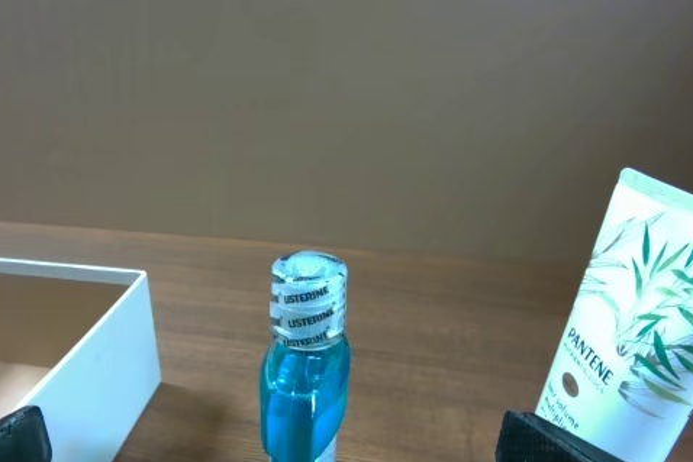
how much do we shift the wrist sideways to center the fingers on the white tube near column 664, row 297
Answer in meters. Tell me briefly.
0.136 metres to the right or so.
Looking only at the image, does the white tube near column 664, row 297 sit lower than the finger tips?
No.
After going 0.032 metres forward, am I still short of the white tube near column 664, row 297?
yes
